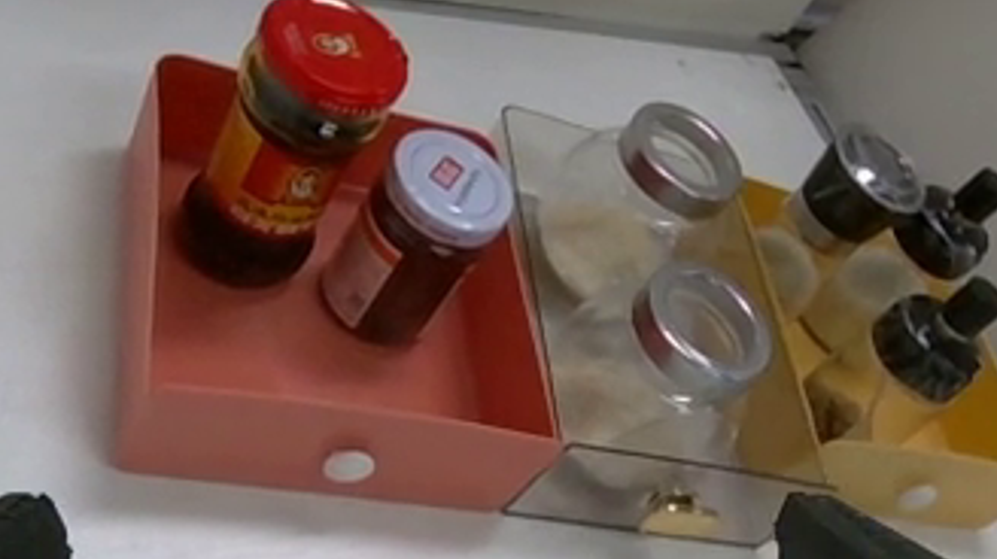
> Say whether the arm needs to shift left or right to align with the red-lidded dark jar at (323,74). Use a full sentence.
Compared with the jaws, the red-lidded dark jar at (323,74) is off to the left.
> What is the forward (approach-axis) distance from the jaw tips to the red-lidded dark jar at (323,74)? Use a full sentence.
Projected onto the approach axis, the distance from the fingertips to the red-lidded dark jar at (323,74) comes to 31.5 centimetres.
